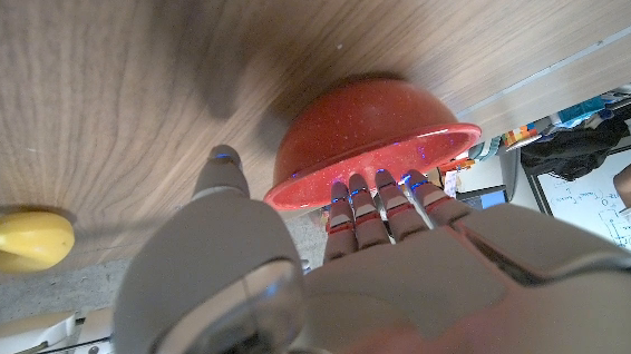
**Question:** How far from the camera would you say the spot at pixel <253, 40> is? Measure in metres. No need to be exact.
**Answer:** Somewhere near 0.11 metres.

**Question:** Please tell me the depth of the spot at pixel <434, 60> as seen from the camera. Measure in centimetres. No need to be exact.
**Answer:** 17 centimetres, roughly.

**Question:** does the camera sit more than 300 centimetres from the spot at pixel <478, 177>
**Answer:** Nope

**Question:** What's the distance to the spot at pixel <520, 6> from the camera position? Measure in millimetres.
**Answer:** Roughly 137 millimetres.

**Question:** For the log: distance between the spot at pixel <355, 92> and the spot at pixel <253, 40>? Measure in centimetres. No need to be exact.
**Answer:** Straight line: 6 centimetres.

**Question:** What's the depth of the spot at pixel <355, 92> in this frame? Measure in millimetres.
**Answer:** Roughly 134 millimetres from the viewpoint.

